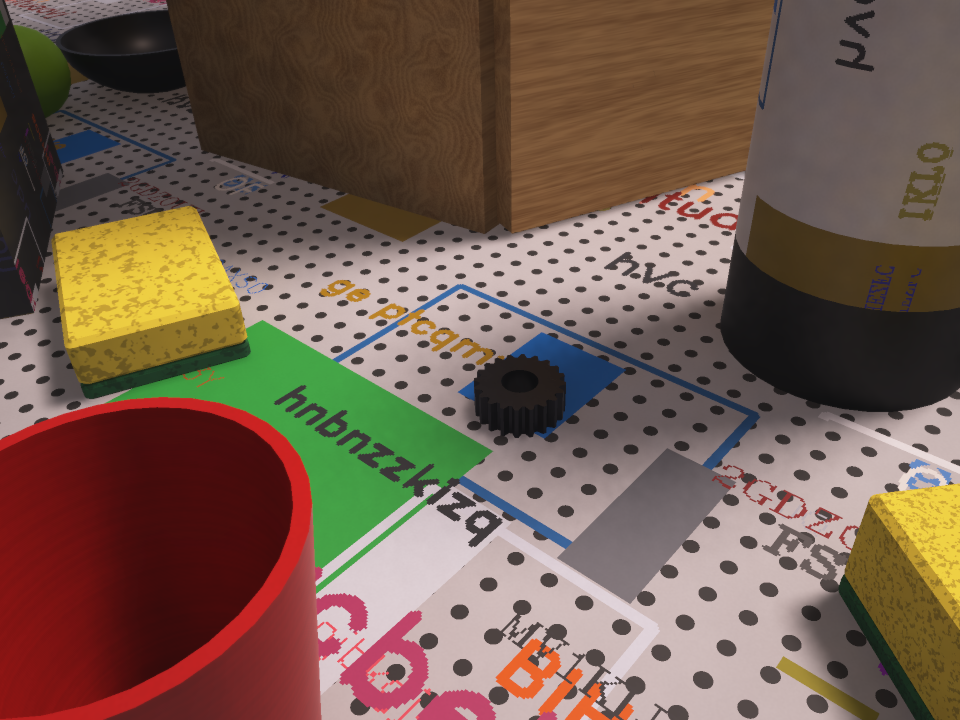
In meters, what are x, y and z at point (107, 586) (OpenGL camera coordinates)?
(-0.075, -0.046, -0.168)

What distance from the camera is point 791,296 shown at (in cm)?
27.1

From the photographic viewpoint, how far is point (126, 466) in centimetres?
15.9

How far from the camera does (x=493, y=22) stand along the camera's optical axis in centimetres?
34.3

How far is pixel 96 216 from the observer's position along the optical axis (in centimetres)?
41.8

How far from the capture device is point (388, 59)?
37.1cm

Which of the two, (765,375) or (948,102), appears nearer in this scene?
(948,102)

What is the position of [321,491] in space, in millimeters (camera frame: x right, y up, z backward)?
(-49, -41, -257)

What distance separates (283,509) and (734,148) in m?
0.346

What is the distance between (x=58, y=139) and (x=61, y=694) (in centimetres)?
43.2

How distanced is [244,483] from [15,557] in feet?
0.139

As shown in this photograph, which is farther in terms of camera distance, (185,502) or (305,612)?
(185,502)

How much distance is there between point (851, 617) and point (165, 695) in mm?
175

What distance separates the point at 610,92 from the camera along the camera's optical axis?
0.369 metres

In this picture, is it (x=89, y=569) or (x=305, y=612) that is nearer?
(x=305, y=612)

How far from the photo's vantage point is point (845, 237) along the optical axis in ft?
0.819

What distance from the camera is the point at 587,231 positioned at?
390mm
